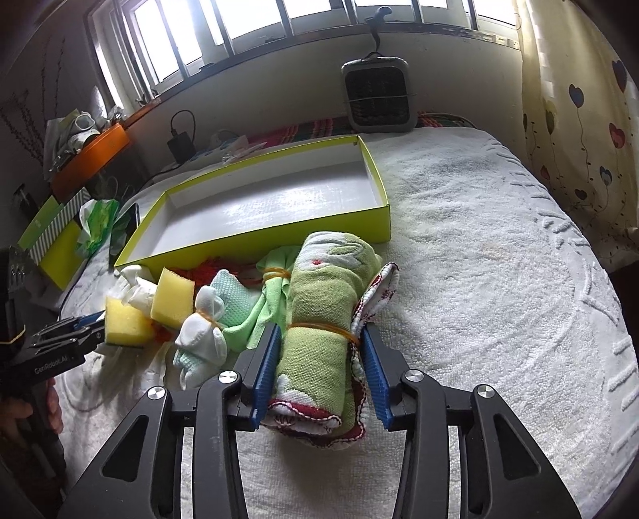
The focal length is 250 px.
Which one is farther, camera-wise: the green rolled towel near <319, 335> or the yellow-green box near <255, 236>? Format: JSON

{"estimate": "yellow-green box"}

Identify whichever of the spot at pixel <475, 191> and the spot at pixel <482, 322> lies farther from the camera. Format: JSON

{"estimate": "spot at pixel <475, 191>"}

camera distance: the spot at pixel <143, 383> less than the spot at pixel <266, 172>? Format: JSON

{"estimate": true}

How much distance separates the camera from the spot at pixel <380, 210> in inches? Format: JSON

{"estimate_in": 6.2}

